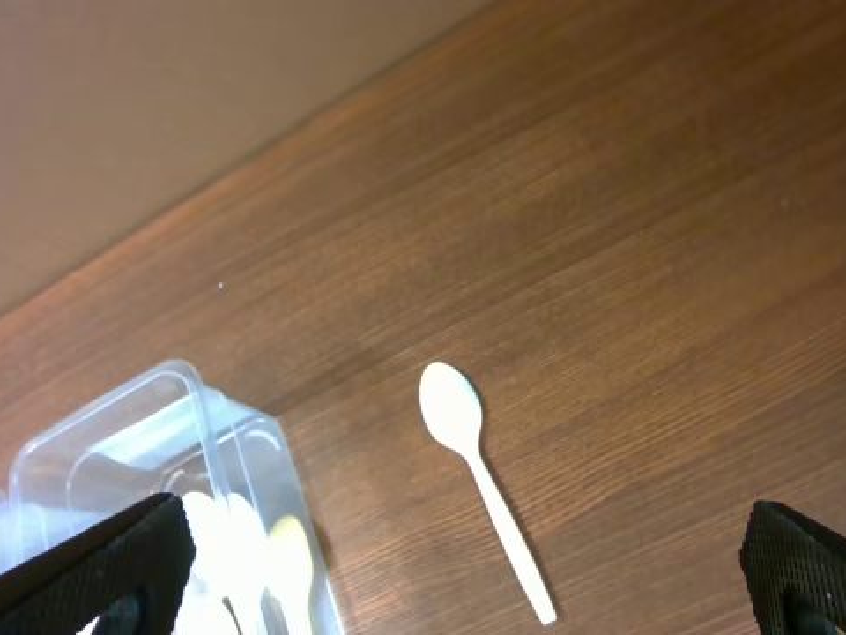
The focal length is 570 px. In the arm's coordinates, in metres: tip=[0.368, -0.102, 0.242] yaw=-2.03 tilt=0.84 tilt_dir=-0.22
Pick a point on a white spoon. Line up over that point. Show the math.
White spoon: pixel (448, 399)
Spot straight below the gripper: (579, 538)
Error right in the image: about -0.079 m
Error up in the image: about 0.085 m
Image right, in the arm's axes = (cos(yaw), sin(yaw)) = (cos(-2.03), sin(-2.03)) = (-0.443, -0.896)
Image up, in the arm's axes = (-sin(yaw), cos(yaw)) = (0.896, -0.443)
Move = error right * image right + error up * image up = -0.079 * (-0.443, -0.896) + 0.085 * (0.896, -0.443) = (0.111, 0.033) m
Goal = tip + move = (0.368, -0.102) + (0.111, 0.033) = (0.479, -0.069) m
Distance to move = sqrt(0.111^2 + 0.033^2) = 0.116 m
Already lined up (within 0.02 m)? 0.116 >= 0.02, so no
